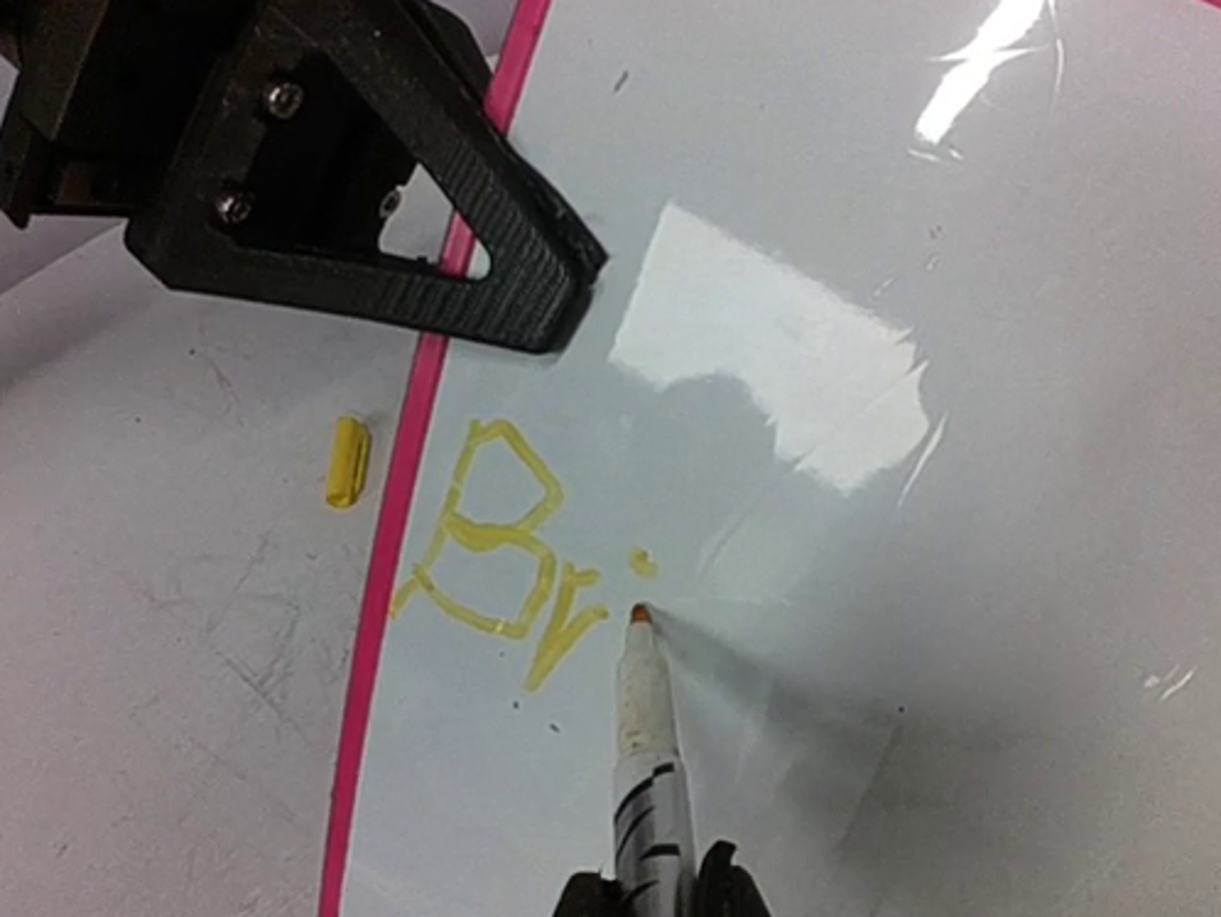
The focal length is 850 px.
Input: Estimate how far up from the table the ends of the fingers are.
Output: Around 16.8 centimetres
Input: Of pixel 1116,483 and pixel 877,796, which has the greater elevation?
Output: Pixel 1116,483
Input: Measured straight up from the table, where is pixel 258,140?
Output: Around 20.9 centimetres
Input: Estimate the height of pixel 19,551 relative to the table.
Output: Around 0.0 centimetres
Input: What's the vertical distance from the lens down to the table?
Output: Around 27.3 centimetres
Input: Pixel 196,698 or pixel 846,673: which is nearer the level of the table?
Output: Pixel 196,698
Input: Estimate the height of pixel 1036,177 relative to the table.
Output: Around 22.0 centimetres
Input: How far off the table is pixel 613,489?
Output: Around 16.5 centimetres
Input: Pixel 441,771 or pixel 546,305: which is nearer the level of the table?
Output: Pixel 441,771
